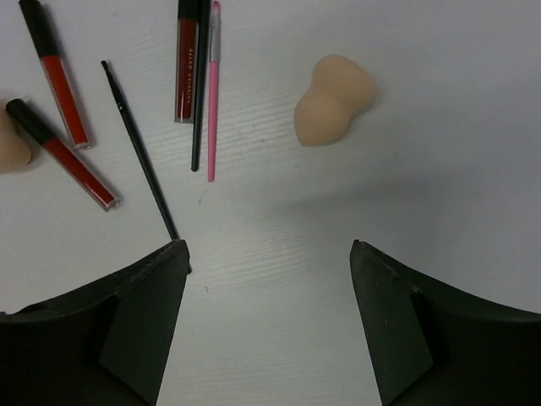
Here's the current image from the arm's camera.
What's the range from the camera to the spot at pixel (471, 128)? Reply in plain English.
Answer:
8.3 in.
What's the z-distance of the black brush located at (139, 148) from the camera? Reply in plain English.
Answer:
It's 9.3 in away.
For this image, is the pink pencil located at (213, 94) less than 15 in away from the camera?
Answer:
Yes.
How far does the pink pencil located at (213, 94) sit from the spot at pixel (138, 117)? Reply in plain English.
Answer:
2.3 in or so.
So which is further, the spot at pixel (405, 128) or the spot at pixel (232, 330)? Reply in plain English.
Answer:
That would be the spot at pixel (232, 330).
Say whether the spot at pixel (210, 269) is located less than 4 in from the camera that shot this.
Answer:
No.
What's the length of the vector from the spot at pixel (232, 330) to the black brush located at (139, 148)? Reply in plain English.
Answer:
It's about 6.0 in.
